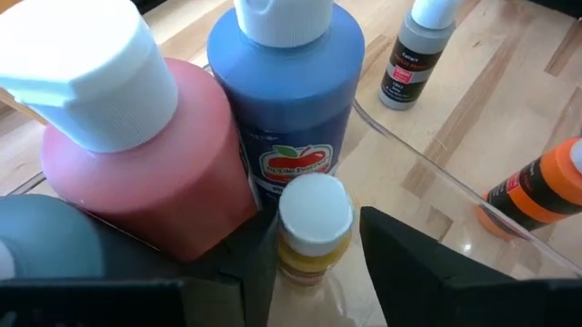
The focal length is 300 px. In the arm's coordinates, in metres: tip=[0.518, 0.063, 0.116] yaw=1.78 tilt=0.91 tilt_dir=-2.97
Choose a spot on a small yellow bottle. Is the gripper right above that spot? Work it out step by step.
Small yellow bottle: at (309, 254)
Where the gripper would land: (320, 217)
Error right in the picture ≈ -0.005 m
Error up in the picture ≈ -0.013 m
Picture right, in the arm's axes = (cos(yaw), sin(yaw)) = (cos(1.78), sin(1.78)) = (-0.208, 0.978)
Picture up, in the arm's axes = (-sin(yaw), cos(yaw)) = (-0.978, -0.208)
Move = error right × picture right + error up × picture up = -0.005 × (-0.208, 0.978) + (-0.013) × (-0.978, -0.208) = (0.014, -0.002) m
Target = tip + move = (0.518, 0.063) + (0.014, -0.002) = (0.532, 0.061) m
Length of the move = √(0.014² + (-0.002)²) = 0.014 m
Lined up (within 0.02 m)? 0.014 < 0.02, so yes
